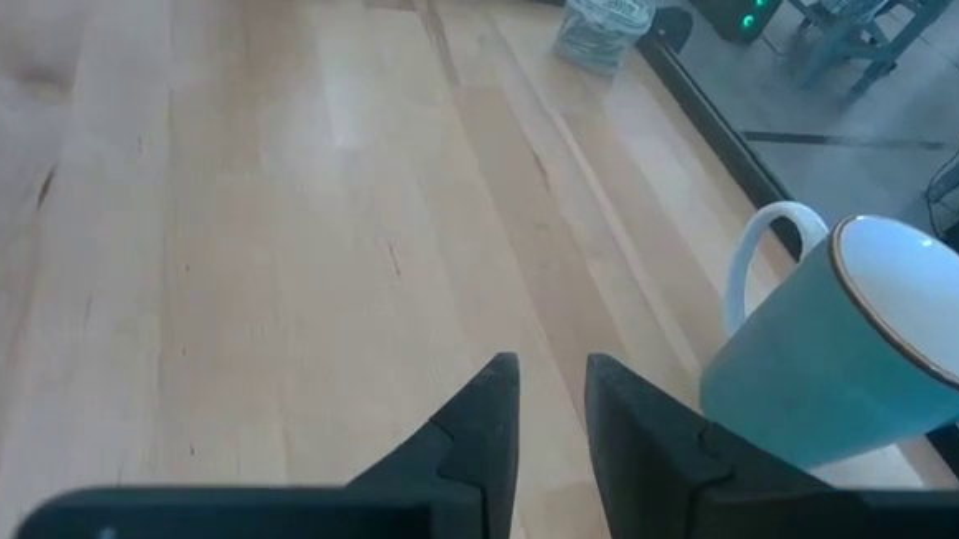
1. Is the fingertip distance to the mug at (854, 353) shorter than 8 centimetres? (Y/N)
N
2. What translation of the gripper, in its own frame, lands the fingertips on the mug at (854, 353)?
13.4 centimetres right, 4.4 centimetres down, 10.2 centimetres forward
